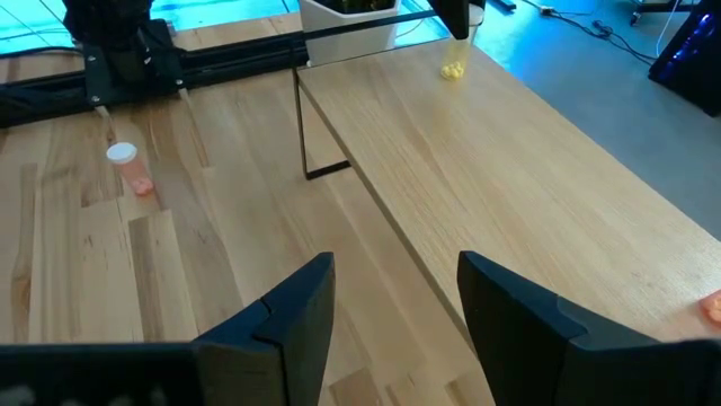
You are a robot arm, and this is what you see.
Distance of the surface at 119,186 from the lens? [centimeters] 42.8 centimeters
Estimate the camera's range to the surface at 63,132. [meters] 0.477 meters
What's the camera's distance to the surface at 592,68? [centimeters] 231.7 centimeters
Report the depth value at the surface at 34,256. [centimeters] 36.5 centimeters
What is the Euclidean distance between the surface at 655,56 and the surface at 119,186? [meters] 3.168 meters
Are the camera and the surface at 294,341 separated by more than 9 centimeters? No
